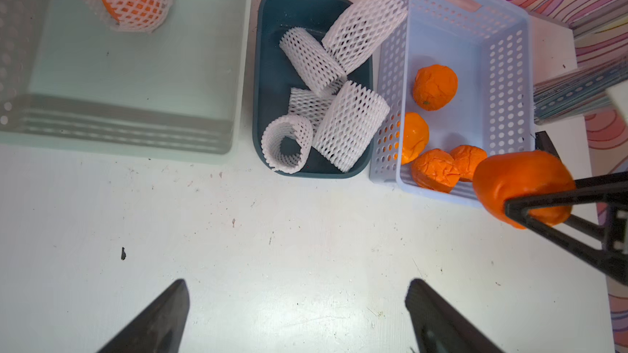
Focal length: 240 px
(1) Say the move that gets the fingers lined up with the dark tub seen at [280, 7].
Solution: Left: 2.4 cm, up: 11.0 cm
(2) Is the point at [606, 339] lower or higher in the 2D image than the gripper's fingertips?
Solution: Lower
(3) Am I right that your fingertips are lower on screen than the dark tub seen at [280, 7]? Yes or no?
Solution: Yes
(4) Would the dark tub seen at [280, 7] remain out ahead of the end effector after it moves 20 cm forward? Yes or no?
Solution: Yes
